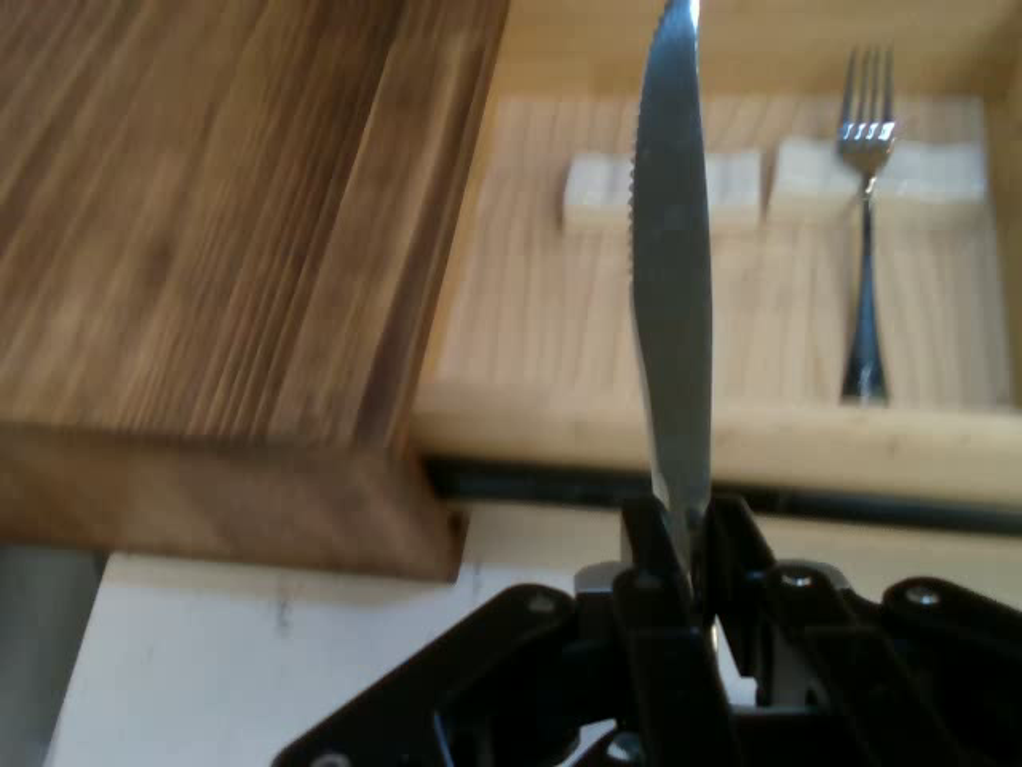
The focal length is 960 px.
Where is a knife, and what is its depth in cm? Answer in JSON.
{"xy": [673, 302], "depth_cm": 17.2}
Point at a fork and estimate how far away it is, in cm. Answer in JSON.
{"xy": [864, 136], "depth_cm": 50.8}
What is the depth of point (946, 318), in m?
0.49
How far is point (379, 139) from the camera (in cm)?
44.6
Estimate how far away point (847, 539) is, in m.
0.43
